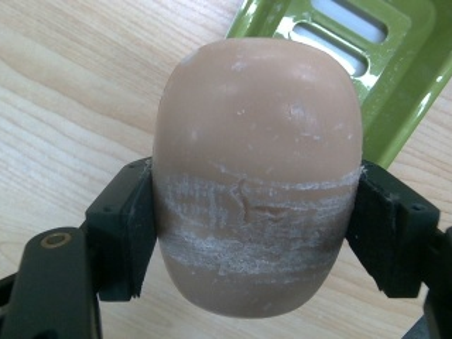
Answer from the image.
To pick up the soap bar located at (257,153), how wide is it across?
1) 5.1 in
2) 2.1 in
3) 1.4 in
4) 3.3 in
2
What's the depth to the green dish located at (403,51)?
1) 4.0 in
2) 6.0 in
2
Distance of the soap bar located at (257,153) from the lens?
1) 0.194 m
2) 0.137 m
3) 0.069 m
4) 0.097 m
3
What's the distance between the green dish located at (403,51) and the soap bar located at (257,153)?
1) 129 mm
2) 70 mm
1
